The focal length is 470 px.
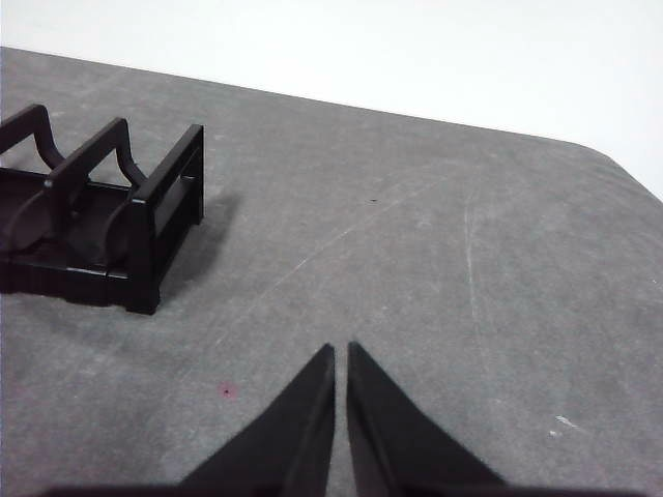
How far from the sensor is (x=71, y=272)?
0.274 metres

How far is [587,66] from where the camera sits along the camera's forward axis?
634mm

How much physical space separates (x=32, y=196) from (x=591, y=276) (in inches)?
17.17

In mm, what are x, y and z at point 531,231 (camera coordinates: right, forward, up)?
(187, 457, 15)

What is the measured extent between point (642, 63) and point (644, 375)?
0.502 meters

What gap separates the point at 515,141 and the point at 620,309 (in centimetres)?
38.4

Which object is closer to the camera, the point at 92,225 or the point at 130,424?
the point at 130,424

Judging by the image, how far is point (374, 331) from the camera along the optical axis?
303mm

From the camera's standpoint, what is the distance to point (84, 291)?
278mm

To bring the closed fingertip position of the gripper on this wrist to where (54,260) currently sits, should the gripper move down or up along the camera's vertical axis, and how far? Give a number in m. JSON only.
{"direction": "up", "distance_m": 0.022}

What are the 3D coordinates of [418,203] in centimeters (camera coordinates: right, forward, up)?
(7.8, 46.8, 4.4)

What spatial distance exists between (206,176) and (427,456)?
1.327 ft

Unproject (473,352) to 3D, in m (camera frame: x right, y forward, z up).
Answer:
(0.087, 0.303, -0.068)

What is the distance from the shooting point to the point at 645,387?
0.302 meters

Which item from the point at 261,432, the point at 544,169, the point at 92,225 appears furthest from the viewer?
the point at 544,169

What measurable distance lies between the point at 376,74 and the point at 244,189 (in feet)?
1.091

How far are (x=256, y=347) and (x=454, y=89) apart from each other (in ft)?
1.720

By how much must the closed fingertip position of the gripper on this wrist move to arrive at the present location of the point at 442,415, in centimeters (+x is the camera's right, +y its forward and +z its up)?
(5.6, 13.4, -6.3)

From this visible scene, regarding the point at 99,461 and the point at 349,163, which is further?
the point at 349,163

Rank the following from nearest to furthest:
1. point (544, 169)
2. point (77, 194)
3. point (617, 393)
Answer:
1. point (77, 194)
2. point (617, 393)
3. point (544, 169)

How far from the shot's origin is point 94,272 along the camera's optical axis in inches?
10.78

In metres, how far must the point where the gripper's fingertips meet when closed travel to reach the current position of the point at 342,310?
0.193

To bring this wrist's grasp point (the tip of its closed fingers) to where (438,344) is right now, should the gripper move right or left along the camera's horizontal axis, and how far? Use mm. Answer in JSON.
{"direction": "right", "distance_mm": 63}

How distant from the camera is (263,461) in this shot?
2.83 inches

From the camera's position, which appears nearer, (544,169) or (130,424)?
(130,424)

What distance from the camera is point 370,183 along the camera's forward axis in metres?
0.486

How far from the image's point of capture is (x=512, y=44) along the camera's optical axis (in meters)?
0.623
